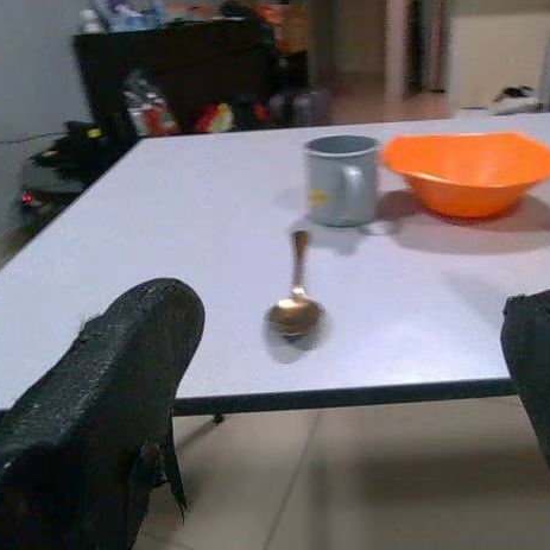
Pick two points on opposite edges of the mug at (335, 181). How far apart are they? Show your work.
Actual size ≈ 7.0 cm
Edge pixels: (308, 181), (377, 181)
Apparent size = 377 − 308 = 69 px
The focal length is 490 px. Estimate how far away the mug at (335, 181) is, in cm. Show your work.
Distance = focal length × actual size ÷ apparent size = 490 × 7.0 ÷ 69 = 49.7 cm
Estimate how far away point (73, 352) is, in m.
0.07
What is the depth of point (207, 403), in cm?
30.6
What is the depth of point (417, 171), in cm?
56.1
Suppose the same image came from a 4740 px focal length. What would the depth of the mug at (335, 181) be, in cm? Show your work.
Distance = focal length × actual size ÷ apparent size = 4740 × 7.0 ÷ 69 = 480.9 cm
